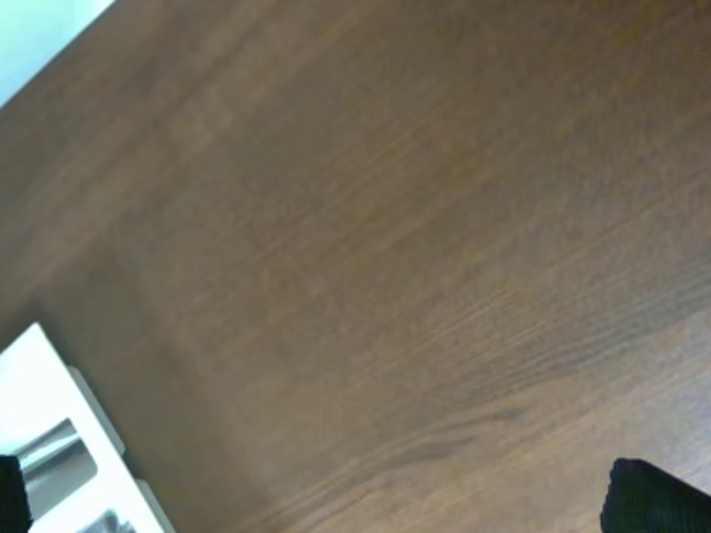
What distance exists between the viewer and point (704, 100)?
0.366 metres

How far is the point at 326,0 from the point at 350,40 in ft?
0.115

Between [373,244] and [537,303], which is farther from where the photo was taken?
[373,244]

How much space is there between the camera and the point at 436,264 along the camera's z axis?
0.401m

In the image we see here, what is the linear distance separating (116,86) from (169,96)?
1.93 inches

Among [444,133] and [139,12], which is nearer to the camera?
[444,133]

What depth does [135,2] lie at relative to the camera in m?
0.463

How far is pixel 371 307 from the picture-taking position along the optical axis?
41.0 cm

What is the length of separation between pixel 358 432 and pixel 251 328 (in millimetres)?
104

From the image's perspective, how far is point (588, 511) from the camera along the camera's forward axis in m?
0.374

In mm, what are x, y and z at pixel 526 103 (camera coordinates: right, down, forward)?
(107, -102, 390)

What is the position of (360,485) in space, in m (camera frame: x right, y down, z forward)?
(0.002, 0.147, 0.408)

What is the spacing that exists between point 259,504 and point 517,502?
0.571ft

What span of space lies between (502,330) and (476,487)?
0.101 metres

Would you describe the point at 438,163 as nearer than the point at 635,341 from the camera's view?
No

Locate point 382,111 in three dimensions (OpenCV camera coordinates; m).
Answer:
(0.017, -0.105, 0.413)

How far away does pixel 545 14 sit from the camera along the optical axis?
38.9 cm

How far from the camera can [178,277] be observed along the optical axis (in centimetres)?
44.6

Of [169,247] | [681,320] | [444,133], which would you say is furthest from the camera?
[169,247]

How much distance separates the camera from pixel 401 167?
0.408 m

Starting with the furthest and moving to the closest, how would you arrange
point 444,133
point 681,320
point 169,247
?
1. point 169,247
2. point 444,133
3. point 681,320

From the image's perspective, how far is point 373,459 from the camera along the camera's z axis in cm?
40.6

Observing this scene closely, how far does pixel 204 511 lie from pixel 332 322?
0.170 metres
